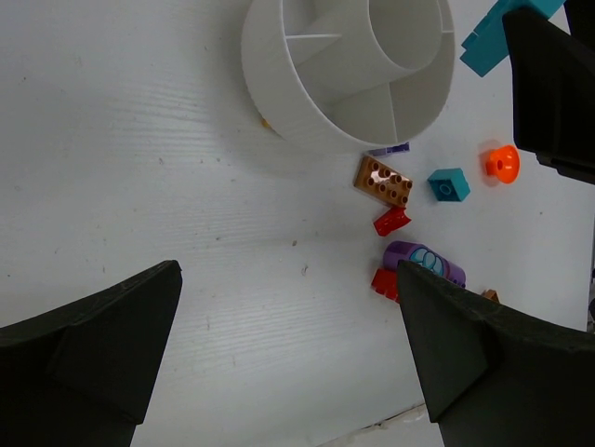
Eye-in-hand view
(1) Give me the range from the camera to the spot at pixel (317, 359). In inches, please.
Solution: 13.9 in
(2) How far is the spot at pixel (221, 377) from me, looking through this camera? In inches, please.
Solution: 12.1 in
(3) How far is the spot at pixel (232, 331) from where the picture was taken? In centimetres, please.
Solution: 30.8 cm
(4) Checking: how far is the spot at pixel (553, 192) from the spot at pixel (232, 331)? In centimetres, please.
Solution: 50.6 cm
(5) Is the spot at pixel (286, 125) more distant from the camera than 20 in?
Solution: No
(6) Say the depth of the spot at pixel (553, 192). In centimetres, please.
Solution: 53.2 cm
